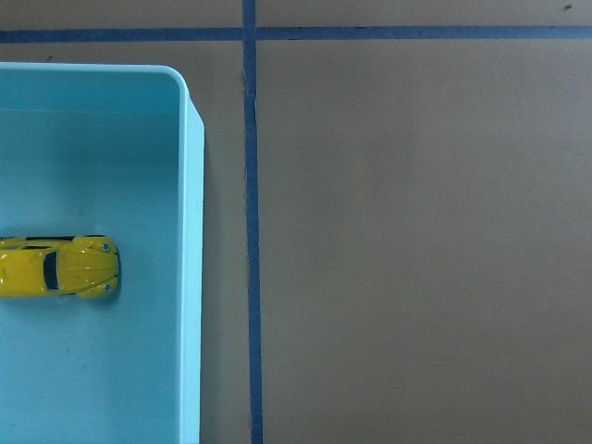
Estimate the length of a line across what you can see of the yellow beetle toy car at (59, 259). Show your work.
Real size: about 4.5 cm
Opposite edges: (59, 238), (59, 295)
Apparent size = 295 - 238 = 57 px
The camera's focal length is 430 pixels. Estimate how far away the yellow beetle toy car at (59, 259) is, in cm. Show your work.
Distance from the camera = focal length * real size / apparent size = 430 * 4.5 / 57 = 33.9 cm
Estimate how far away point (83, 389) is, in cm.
35.9
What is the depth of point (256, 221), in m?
0.36
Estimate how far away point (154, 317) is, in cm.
35.9
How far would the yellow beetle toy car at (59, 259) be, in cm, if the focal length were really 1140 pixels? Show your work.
Distance from the camera = focal length * real size / apparent size = 1140 * 4.5 / 57 = 90.0 cm
